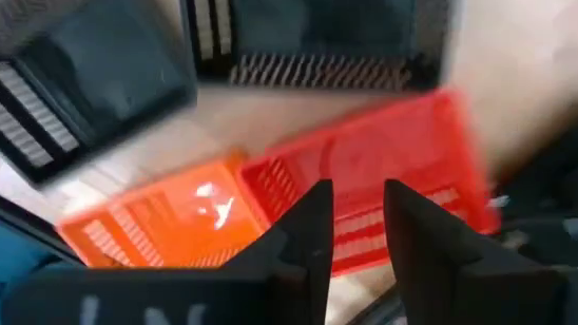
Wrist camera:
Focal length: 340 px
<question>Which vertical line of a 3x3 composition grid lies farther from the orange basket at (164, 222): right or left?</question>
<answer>right</answer>
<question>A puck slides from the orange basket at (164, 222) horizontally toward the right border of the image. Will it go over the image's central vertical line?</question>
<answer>yes</answer>
